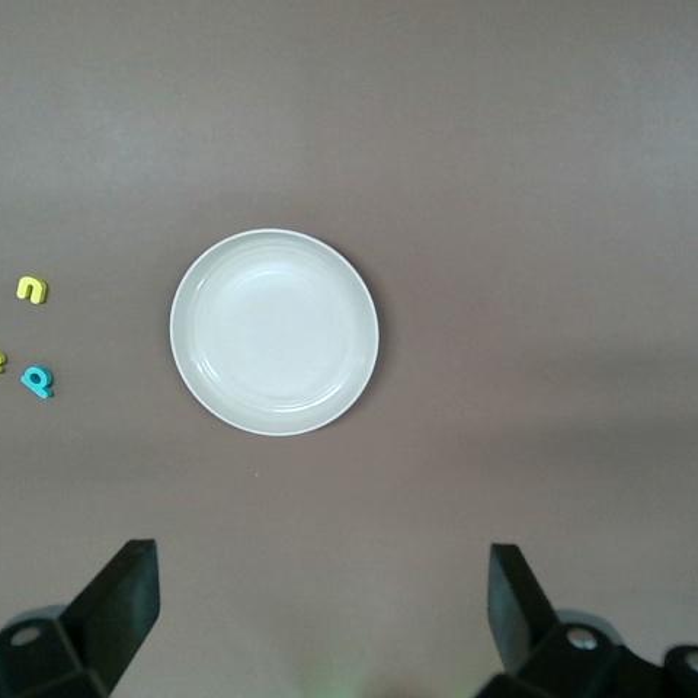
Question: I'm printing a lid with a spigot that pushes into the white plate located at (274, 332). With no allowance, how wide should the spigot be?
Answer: 18.7 cm

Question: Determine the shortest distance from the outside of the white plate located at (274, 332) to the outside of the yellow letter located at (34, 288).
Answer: 13.4 cm

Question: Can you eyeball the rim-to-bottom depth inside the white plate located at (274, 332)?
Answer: 1.6 cm

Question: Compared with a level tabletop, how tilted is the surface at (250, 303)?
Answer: 1°

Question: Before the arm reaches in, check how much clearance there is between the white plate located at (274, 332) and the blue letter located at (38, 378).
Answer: 14.0 cm

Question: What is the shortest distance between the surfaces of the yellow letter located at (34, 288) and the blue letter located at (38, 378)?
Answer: 6.3 cm

